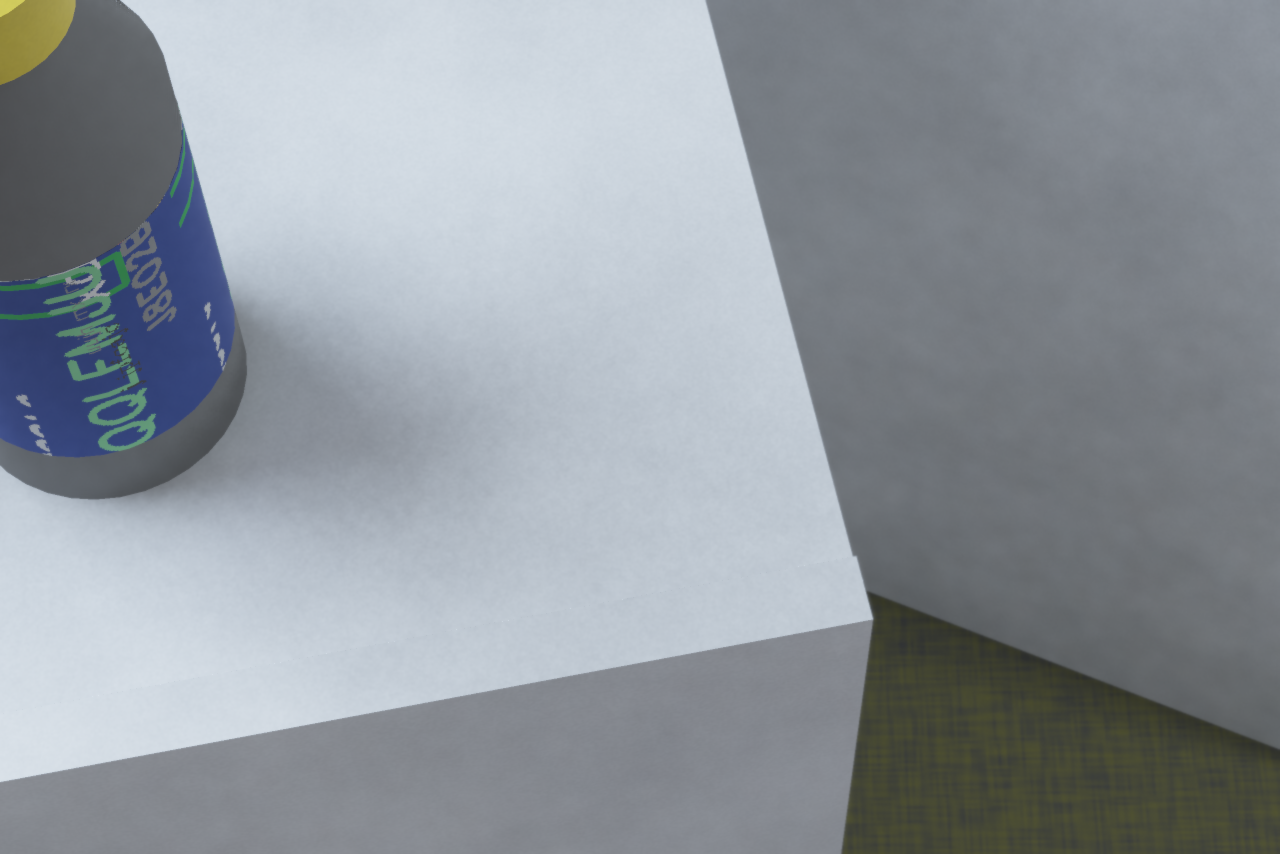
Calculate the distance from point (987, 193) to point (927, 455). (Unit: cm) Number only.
17.6
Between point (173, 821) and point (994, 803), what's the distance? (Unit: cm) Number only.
65.9
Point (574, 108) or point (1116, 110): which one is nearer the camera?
point (574, 108)
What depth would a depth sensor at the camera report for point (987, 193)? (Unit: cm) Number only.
84.6
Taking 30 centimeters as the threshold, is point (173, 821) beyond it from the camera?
Yep.
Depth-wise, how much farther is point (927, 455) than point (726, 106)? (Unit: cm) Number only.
50.7
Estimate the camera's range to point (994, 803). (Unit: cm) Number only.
107.0
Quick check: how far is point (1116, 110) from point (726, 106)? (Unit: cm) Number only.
31.9
